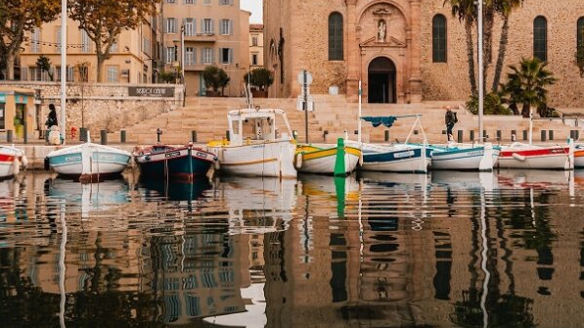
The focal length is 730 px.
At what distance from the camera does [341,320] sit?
19.8 feet

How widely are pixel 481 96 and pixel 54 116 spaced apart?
21.0 meters

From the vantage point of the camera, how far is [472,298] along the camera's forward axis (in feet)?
22.5

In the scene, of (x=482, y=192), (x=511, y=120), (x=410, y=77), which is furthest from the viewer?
(x=410, y=77)

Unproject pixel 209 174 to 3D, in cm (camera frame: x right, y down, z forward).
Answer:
(-315, 41, 2794)

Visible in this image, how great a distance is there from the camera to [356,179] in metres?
25.0

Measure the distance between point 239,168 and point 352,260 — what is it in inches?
665

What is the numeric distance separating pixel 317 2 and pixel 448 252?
41665mm

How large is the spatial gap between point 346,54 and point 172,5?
25827 mm

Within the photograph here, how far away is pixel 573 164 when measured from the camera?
30.0 metres

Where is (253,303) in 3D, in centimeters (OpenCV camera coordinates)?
(-35, 127, 674)

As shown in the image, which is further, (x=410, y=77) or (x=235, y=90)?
(x=235, y=90)

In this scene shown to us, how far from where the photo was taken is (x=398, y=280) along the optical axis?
25.1 ft

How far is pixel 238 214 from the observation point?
14.1 metres

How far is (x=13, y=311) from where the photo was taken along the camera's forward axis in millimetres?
6269

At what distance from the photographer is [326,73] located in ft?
163

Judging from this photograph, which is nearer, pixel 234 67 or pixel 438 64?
pixel 438 64

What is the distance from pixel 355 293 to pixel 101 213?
848cm

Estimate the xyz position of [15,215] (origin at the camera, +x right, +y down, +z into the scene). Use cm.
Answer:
(-532, 100, 1393)

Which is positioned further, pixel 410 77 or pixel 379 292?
pixel 410 77

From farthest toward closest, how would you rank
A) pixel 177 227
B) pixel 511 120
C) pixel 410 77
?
pixel 410 77
pixel 511 120
pixel 177 227

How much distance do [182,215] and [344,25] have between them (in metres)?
37.3

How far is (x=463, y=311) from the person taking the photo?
6321mm
